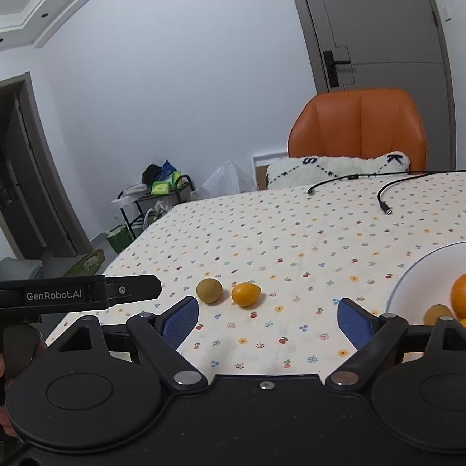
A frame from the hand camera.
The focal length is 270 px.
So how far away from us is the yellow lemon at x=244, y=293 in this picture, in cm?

25.8cm.

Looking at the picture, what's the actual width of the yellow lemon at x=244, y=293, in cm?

2.6cm.

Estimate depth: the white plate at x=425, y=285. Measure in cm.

19.1cm.

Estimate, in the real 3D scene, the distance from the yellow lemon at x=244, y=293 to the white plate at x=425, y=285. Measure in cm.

16.7cm.

